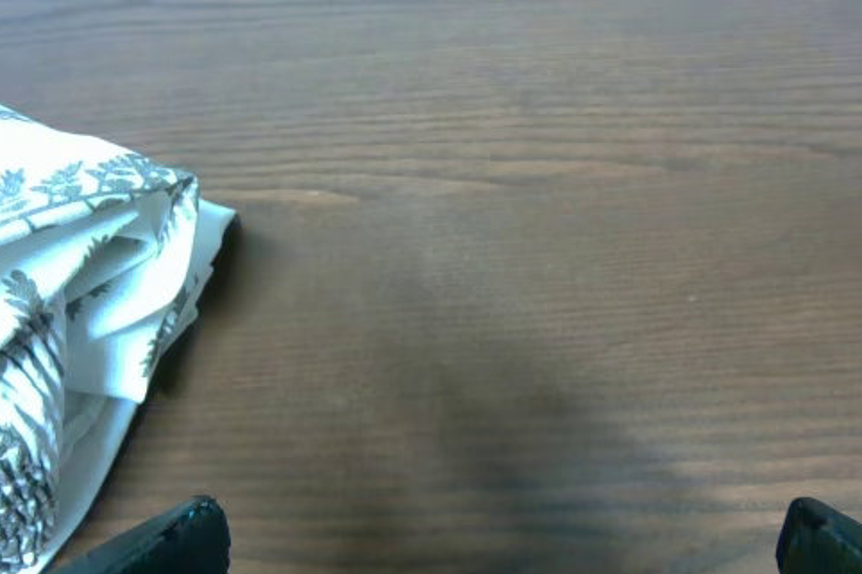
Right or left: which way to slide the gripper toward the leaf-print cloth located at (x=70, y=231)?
Left
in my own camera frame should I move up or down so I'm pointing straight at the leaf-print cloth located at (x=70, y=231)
Up
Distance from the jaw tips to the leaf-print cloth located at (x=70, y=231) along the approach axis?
8.4 cm
